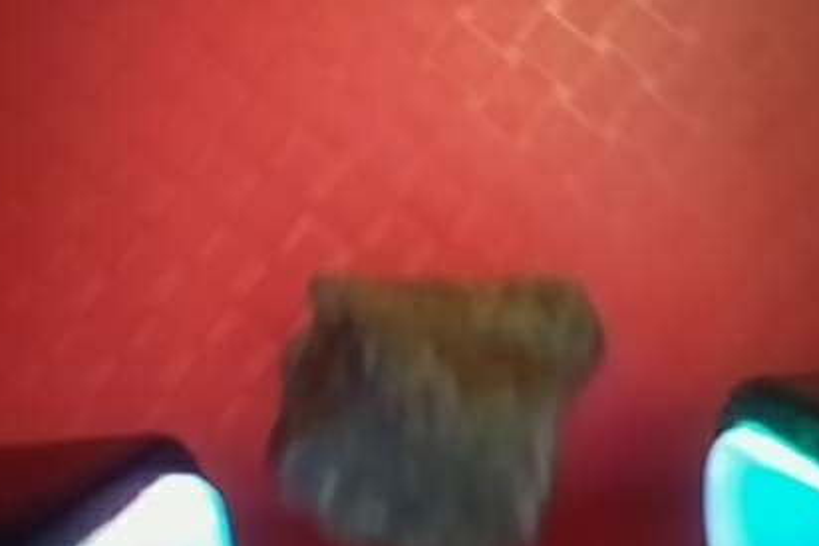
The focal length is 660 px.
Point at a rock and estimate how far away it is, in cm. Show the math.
Location: (440, 441)
Opposite edges: (287, 358), (556, 450)
Size in pixels = sqrt((556 - 287)^2 + (450 - 358)^2) = 284 px
Real size: about 3.7 cm
Distance from the camera = focal length * real size / size in pixels = 660 * 3.7 / 284 = 8.6 cm
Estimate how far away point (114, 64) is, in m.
0.09
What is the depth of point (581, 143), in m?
0.09
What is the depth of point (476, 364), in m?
0.08
